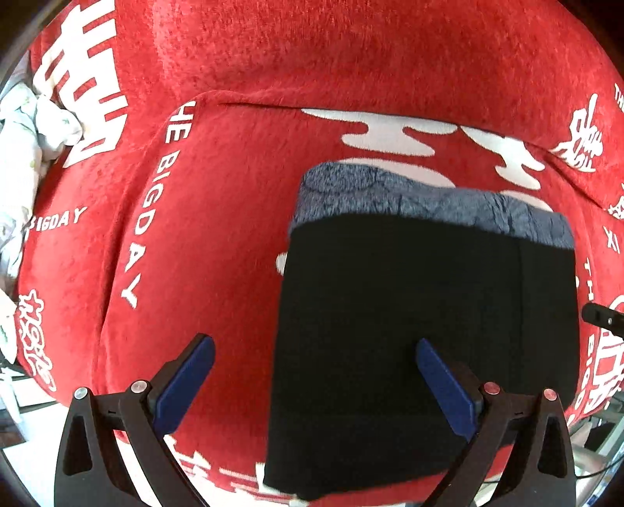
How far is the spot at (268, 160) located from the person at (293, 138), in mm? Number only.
person not found
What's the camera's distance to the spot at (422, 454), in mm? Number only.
90
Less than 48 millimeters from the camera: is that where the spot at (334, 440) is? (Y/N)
N
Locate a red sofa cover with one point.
(218, 234)
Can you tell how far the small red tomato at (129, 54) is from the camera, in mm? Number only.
not visible
